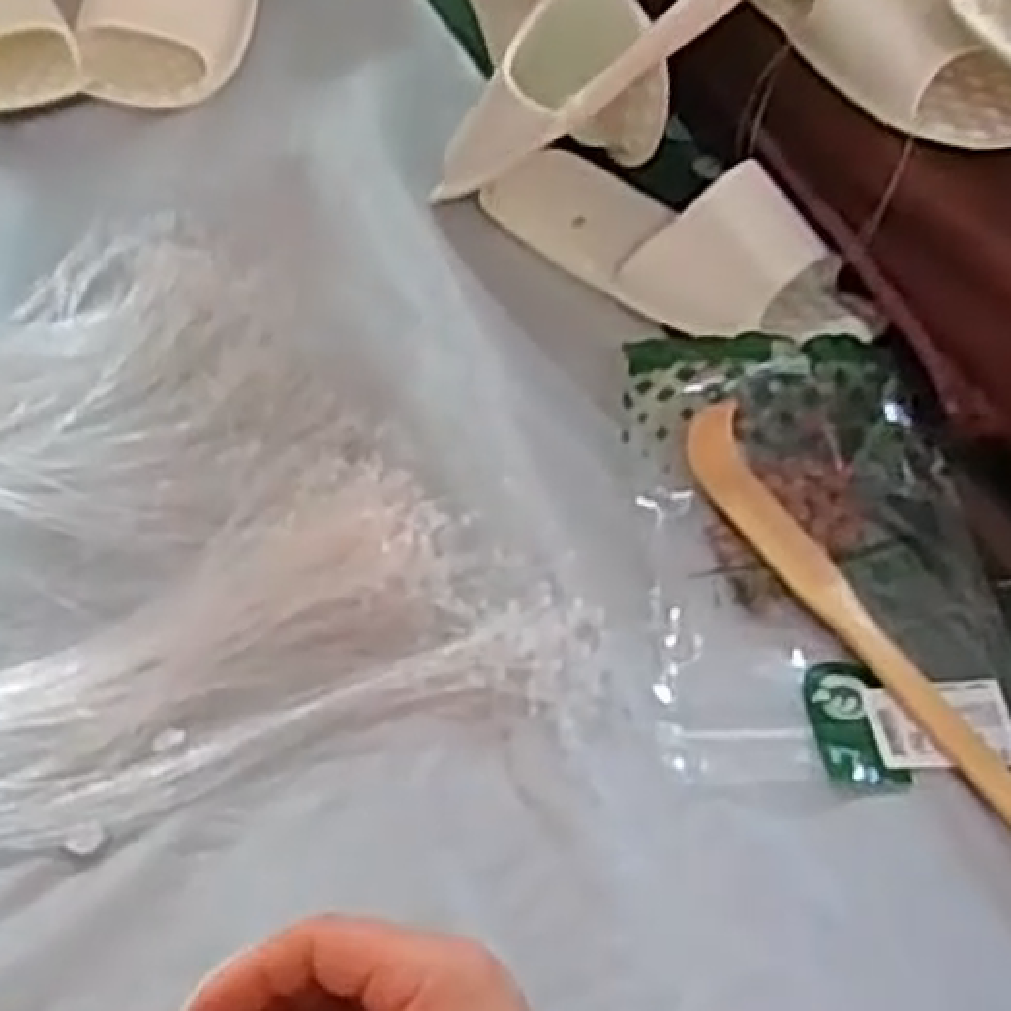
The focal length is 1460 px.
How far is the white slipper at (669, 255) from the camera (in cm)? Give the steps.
Opposite edges: (479, 196), (875, 331)
Actual size parallel to the image plane ≈ 22.3 cm
Size in pixels = √((875 − 479)² + (331 − 196)²) = 418 px
Distance = focal length × actual size ÷ size in pixels = 1460 × 22.3 ÷ 418 = 77.9 cm
